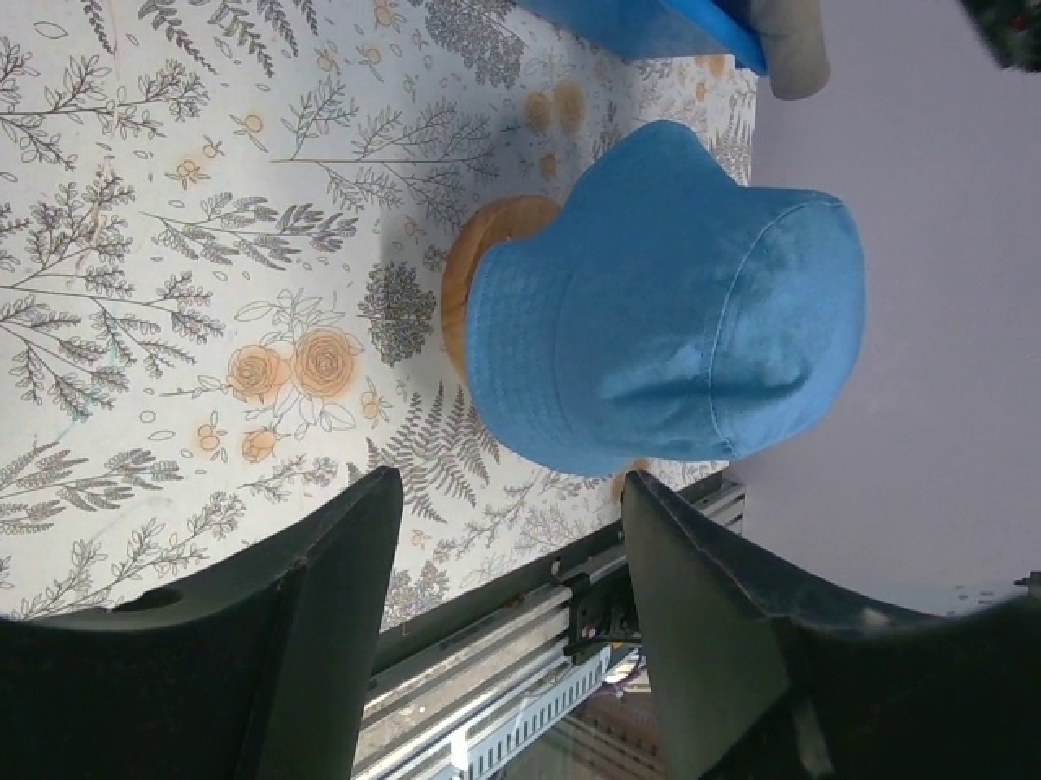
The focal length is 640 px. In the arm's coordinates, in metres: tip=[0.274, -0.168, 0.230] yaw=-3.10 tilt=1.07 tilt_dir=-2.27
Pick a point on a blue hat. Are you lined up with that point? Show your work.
Blue hat: at (677, 320)
Going straight down, the gripper lands at: (141, 386)
Gap right in the image ≈ 0.166 m
Gap up in the image ≈ 0.029 m
Image right, in the arm's axes = (cos(yaw), sin(yaw)) = (cos(-3.10), sin(-3.10)) = (-0.999, -0.042)
Image up, in the arm's axes = (-sin(yaw), cos(yaw)) = (0.042, -0.999)
Move = gap right × image right + gap up × image up = 0.166 × (-0.999, -0.042) + 0.029 × (0.042, -0.999) = (-0.165, -0.036) m
New position = tip + move = (0.274, -0.168) + (-0.165, -0.036) = (0.109, -0.204) m
Distance to move = √((-0.165)² + (-0.036)²) = 0.169 m
Lined up (within 0.02 m)? 0.169 ≥ 0.02, so no
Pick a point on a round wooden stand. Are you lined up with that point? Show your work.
Round wooden stand: at (514, 218)
Going straight down, the gripper lands at: (141, 386)
Gap right in the image ≈ 0.233 m
Gap up in the image ≈ 0.090 m
Image right, in the arm's axes = (cos(yaw), sin(yaw)) = (cos(-3.10), sin(-3.10)) = (-0.999, -0.042)
Image up, in the arm's axes = (-sin(yaw), cos(yaw)) = (0.042, -0.999)
Move = gap right × image right + gap up × image up = 0.233 × (-0.999, -0.042) + 0.090 × (0.042, -0.999) = (-0.229, -0.100) m
New position = tip + move = (0.274, -0.168) + (-0.229, -0.100) = (0.045, -0.268) m
Distance to move = √((-0.229)² + (-0.100)²) = 0.250 m
Lined up (within 0.02 m)? 0.250 ≥ 0.02, so no
